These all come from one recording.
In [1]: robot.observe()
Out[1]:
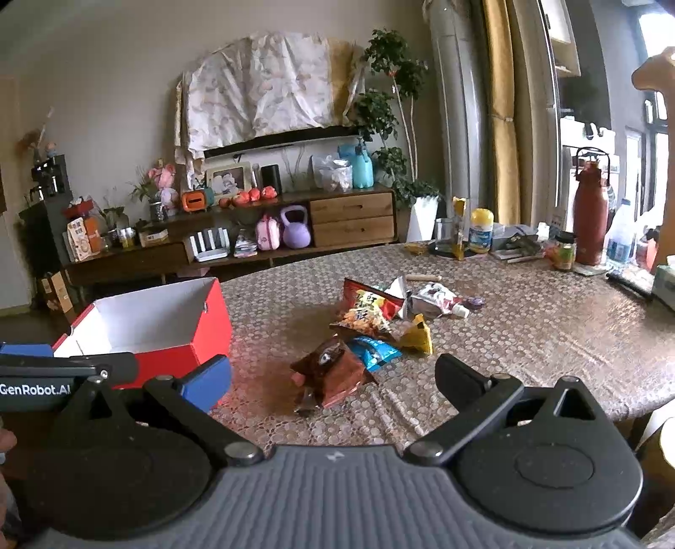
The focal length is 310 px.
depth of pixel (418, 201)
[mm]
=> About 1823 millimeters.
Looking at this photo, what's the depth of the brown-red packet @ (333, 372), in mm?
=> About 365 millimeters.
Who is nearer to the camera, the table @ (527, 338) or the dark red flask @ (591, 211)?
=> The table.
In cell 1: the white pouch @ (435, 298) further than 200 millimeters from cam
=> Yep.
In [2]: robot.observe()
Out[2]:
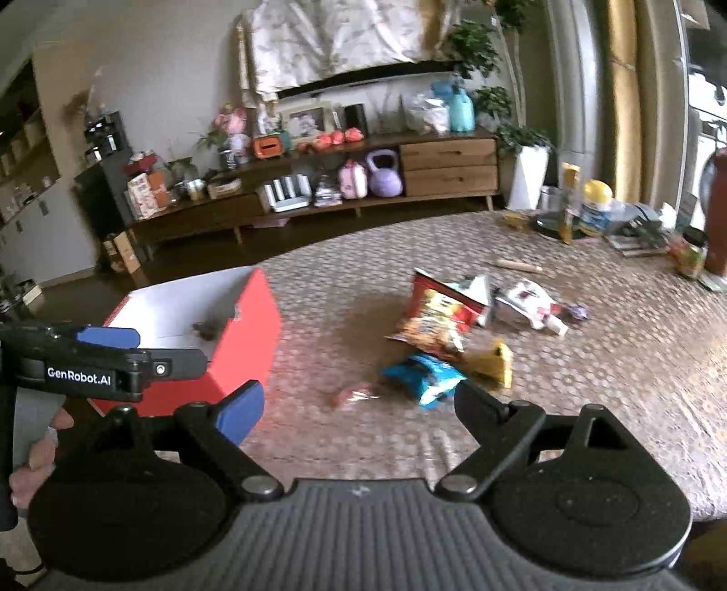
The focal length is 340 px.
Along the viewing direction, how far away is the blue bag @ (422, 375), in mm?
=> About 357 millimeters.
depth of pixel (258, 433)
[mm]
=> About 370 millimeters.
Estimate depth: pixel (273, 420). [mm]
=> About 383 millimeters.
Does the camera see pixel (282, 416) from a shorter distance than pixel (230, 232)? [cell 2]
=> Yep.
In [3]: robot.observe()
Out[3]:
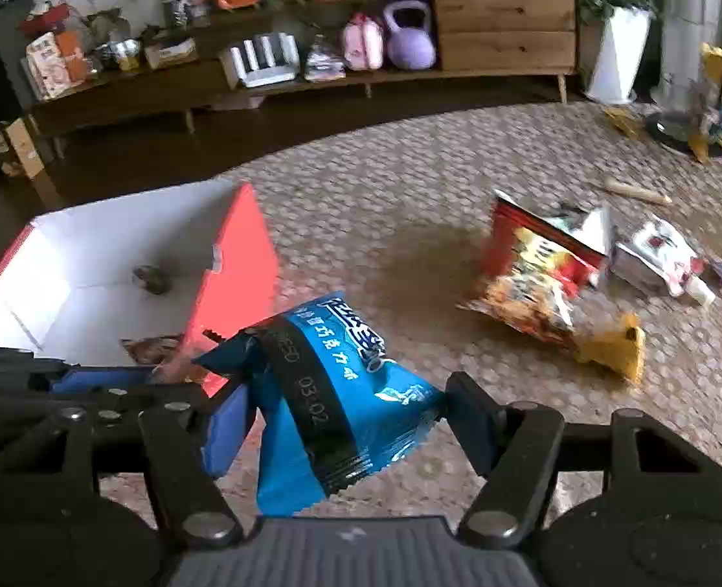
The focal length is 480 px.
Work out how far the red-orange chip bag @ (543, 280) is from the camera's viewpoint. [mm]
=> About 353 millimeters.
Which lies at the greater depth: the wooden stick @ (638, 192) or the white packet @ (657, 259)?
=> The wooden stick.
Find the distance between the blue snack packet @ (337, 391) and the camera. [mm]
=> About 125 millimeters.
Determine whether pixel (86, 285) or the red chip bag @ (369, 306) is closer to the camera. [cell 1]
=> The red chip bag @ (369, 306).
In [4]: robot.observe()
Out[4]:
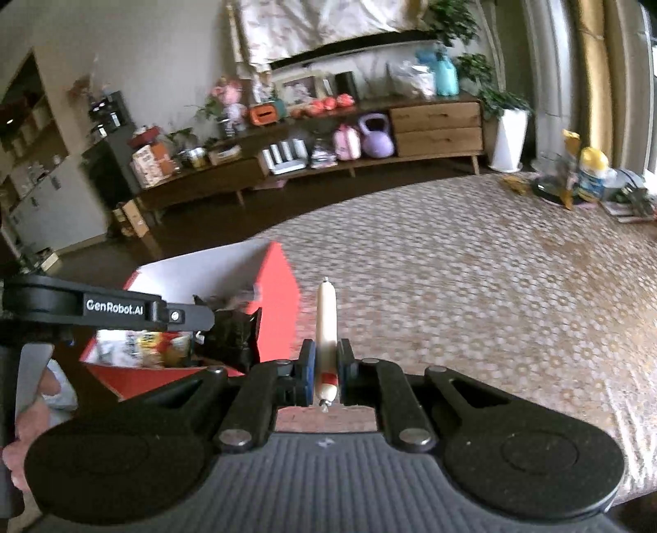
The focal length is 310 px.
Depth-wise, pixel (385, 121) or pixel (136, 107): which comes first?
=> Pixel (385, 121).
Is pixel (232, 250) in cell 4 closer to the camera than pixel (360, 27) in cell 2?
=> Yep.
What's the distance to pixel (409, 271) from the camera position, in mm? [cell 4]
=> About 457 millimeters.
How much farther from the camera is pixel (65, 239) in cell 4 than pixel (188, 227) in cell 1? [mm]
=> 739 millimeters.
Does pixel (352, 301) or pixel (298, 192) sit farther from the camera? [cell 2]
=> Pixel (298, 192).
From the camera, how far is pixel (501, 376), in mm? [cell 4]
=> About 287 millimeters.
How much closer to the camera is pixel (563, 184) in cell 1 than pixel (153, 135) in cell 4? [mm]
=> 585 millimeters.
